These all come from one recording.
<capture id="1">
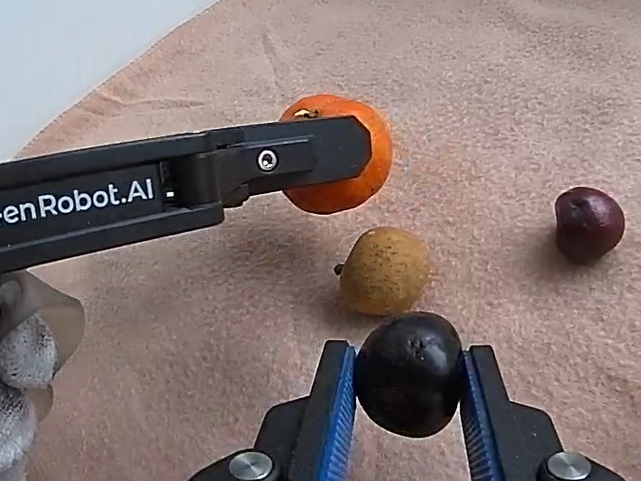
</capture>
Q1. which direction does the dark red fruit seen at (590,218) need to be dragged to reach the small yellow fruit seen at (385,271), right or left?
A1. left

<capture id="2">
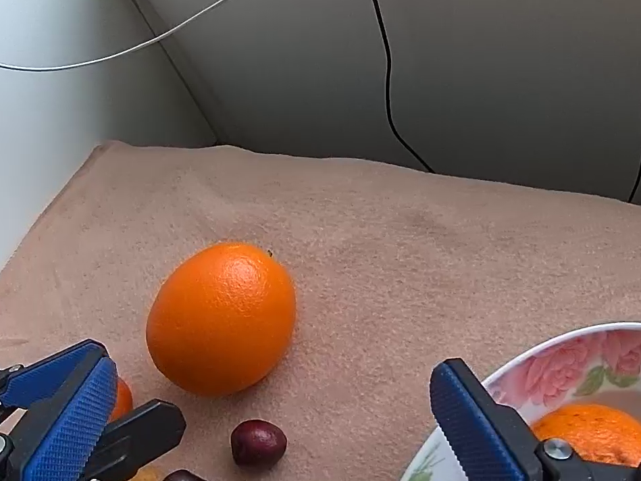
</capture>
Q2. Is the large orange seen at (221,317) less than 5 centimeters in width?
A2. nope

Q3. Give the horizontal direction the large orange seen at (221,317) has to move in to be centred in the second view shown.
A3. right

